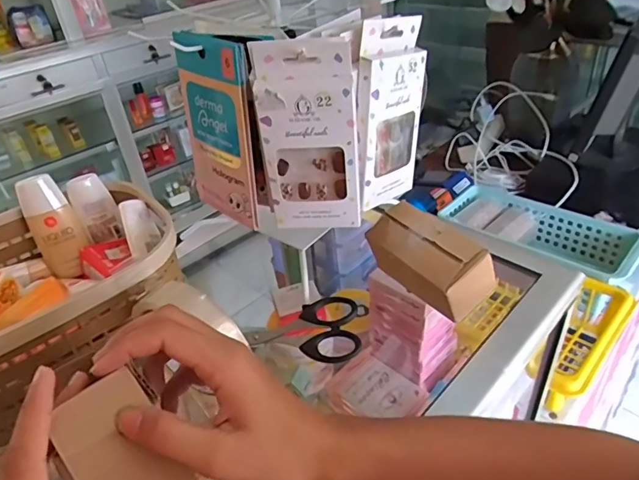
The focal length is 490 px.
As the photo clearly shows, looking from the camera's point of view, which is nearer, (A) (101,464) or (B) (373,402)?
(A) (101,464)

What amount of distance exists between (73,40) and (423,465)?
1.77m

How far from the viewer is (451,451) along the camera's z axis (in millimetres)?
281

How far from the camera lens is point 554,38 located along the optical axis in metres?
1.01

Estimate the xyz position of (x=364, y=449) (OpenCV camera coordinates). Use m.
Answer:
(0.025, 0.117, 0.273)

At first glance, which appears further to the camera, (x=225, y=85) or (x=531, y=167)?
(x=531, y=167)

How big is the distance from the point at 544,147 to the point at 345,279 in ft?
1.88

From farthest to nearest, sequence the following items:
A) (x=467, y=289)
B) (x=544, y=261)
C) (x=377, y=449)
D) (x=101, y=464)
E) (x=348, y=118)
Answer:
(x=544, y=261) > (x=467, y=289) > (x=348, y=118) > (x=377, y=449) > (x=101, y=464)

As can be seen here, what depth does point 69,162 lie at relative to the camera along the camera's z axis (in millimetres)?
1951

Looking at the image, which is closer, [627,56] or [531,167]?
[627,56]

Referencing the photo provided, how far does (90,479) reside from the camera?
239mm

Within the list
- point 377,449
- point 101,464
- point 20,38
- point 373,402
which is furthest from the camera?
point 20,38

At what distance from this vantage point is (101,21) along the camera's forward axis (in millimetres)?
1688

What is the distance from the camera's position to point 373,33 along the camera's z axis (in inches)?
13.65

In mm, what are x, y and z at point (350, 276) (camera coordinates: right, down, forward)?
(47, 55, 744)

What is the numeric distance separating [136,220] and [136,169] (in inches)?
56.20

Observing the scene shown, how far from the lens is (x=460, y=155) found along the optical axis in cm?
113.1

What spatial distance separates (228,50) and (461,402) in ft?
2.05

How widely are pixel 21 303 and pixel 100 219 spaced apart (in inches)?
4.30

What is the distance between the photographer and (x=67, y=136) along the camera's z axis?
63.86 inches

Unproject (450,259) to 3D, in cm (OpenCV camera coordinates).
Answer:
(10.4, 1.5, 38.7)

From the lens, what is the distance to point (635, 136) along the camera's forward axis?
37.72 inches

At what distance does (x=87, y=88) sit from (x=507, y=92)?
125.3cm
